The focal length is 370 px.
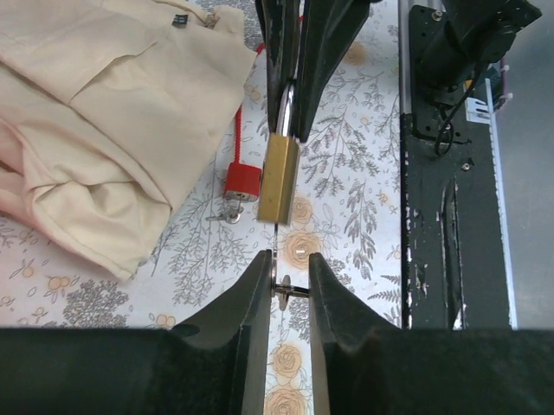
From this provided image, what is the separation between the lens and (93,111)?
301 mm

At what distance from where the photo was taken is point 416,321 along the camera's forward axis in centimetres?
37.1

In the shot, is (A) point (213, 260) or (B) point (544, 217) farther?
(B) point (544, 217)

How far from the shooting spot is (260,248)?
368mm

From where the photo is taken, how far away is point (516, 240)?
0.42 meters

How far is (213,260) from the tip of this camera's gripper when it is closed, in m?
0.22

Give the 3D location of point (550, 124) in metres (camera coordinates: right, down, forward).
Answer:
(0.371, -0.114, 0.482)

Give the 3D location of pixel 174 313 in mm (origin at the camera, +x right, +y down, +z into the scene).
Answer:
(-91, 95, 337)

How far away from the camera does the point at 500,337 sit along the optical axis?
0.107 feet

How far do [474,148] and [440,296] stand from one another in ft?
0.63

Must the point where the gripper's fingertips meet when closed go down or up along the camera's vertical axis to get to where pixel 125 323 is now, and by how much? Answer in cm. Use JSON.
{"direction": "down", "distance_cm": 8.1}

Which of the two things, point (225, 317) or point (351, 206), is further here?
point (351, 206)

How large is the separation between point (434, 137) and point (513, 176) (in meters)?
0.12

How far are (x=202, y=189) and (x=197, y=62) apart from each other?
0.420 feet

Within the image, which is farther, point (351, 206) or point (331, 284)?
point (351, 206)

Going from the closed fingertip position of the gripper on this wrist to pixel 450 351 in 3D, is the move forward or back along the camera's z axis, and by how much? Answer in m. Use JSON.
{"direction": "back", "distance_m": 0.117}

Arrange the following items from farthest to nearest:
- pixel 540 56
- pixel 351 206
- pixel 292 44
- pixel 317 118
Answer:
1. pixel 540 56
2. pixel 317 118
3. pixel 351 206
4. pixel 292 44

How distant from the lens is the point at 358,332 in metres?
0.07

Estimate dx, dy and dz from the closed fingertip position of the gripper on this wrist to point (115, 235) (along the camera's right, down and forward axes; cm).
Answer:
(-13.3, 0.2, 15.2)

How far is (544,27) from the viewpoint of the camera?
54.1 cm

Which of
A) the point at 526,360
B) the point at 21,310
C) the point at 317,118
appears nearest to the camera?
the point at 526,360

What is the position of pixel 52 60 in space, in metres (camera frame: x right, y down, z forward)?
(-0.180, -0.118, 0.307)

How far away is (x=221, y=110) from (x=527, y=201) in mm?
378

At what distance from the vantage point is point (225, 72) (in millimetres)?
393

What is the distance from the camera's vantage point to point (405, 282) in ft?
1.26

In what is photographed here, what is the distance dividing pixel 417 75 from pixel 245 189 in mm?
270

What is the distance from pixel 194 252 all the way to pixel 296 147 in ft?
0.80
